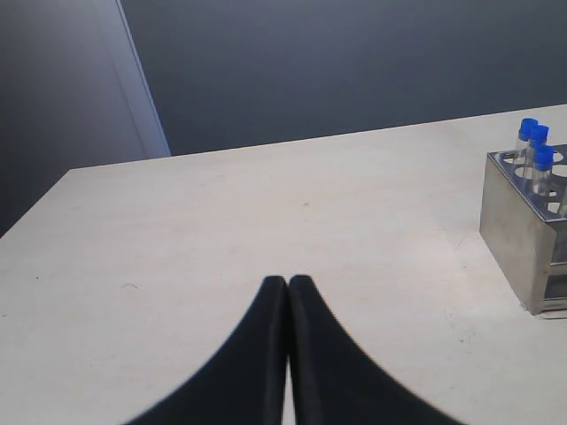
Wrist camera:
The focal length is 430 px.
How far should the end effector advance along its axis to be level with the rack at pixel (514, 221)?
Answer: 23 cm
Exercise: find the lateral displacement from the fingertips to the rack.
Answer: right by 19 cm
